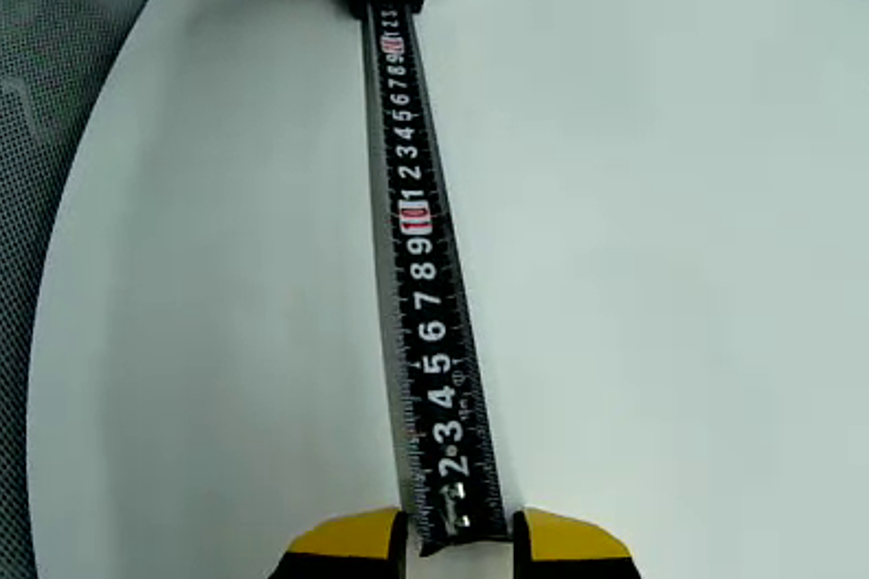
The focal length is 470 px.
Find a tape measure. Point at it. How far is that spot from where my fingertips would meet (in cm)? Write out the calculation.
Where the fingertips would meet: at (473, 493), depth ≈ 12.5 cm
Tape measure: at (433, 360), depth ≈ 13.6 cm
Ahead = object depth − fingertip depth = 13.6 − 12.5 = 1.1 cm
Right of the fingertips ≈ -1.2 cm
Down from the fingertips ≈ -3.8 cm
Distance = √(ahead² + right² + down²) = √(1.1² + (-1.2)² + (-3.8)²) = 4.1 cm
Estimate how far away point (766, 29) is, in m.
0.256
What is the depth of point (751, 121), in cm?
20.6
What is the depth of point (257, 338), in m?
0.146
